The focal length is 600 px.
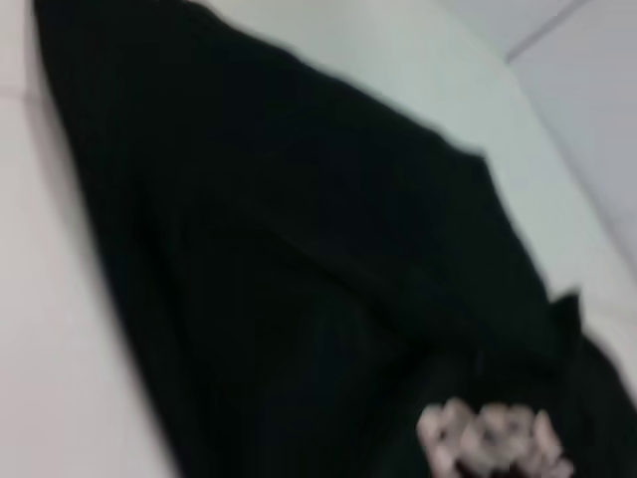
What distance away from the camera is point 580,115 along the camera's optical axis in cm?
103.1

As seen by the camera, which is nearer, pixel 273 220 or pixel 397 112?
pixel 273 220

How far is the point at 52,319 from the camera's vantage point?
0.807ft

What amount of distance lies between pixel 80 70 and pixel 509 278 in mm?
416

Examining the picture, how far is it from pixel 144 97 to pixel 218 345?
15.9 centimetres

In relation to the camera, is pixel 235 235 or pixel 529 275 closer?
pixel 235 235

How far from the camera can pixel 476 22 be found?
3.444 ft

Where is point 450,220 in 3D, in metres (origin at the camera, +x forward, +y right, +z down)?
(0.557, 0.127, -0.020)

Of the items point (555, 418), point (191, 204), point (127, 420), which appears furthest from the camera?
point (555, 418)

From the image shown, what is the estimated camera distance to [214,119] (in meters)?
0.39

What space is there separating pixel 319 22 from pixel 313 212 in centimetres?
28.5

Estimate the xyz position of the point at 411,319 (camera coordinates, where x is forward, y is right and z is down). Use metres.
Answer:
(0.419, 0.069, 0.053)

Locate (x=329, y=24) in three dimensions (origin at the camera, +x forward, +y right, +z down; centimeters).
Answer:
(62.9, 1.9, -22.5)

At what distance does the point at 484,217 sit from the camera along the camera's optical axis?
24.31 inches

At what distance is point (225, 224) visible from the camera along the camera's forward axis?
0.34 meters

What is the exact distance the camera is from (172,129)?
359 millimetres

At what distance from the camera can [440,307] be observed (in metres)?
0.45

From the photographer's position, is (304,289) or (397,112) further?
(397,112)

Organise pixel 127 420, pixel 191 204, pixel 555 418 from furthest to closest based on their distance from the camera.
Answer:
pixel 555 418, pixel 191 204, pixel 127 420

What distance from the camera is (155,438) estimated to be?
0.25 metres

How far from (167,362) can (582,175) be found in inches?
36.06

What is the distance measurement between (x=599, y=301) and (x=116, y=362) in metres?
0.65

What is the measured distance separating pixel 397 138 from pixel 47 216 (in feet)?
1.23
